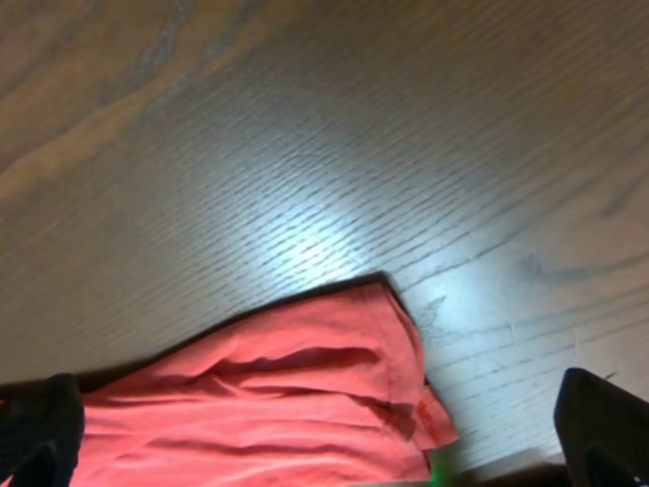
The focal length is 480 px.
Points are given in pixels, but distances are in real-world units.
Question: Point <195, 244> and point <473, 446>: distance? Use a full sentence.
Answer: Measured in 3D, the distance from point <195, 244> to point <473, 446> is 258 mm.

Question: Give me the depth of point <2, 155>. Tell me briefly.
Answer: The picture puts point <2, 155> at a depth of 247 mm.

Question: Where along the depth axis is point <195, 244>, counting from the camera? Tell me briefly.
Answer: The picture puts point <195, 244> at a depth of 276 mm.

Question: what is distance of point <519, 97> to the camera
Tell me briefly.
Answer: The camera is separated from point <519, 97> by 238 mm.

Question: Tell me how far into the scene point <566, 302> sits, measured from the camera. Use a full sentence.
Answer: Seen from the camera, point <566, 302> lies at a depth of 301 mm.

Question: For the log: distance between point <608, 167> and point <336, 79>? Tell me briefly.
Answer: Point <608, 167> and point <336, 79> are 152 mm apart.

